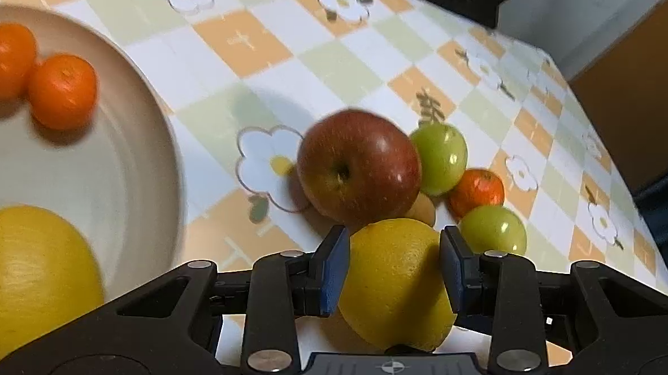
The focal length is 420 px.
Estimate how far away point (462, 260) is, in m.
0.116
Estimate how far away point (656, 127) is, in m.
0.819
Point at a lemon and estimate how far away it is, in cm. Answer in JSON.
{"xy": [394, 299], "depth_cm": 15.6}
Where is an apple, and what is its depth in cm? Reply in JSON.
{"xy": [356, 164], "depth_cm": 19.7}
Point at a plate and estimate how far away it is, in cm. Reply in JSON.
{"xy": [112, 179], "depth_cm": 15.9}
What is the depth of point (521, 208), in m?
0.345
